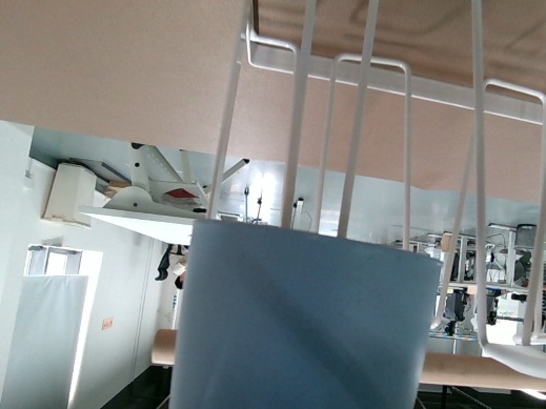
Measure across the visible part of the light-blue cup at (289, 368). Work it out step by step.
Real span ≈ 6.6 cm
Edges: (176, 352), (416, 386)
Span in the image = √((416 − 176)² + (386 − 352)²) = 242 px
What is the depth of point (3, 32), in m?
0.25
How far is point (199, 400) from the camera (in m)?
0.10
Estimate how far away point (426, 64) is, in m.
0.24
